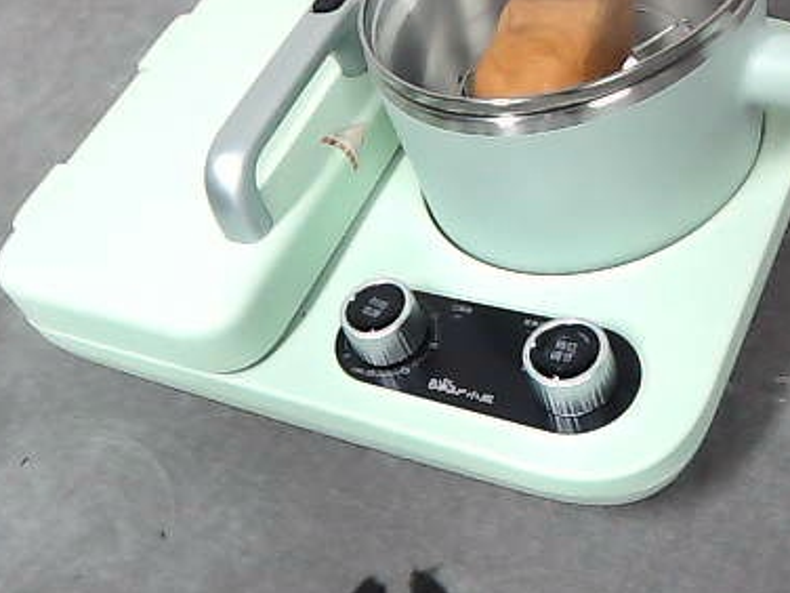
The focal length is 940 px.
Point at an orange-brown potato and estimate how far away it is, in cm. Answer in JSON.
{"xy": [570, 17], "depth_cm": 36.1}
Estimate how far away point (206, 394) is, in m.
0.459
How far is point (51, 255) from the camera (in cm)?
46.7
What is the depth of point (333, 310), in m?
0.431
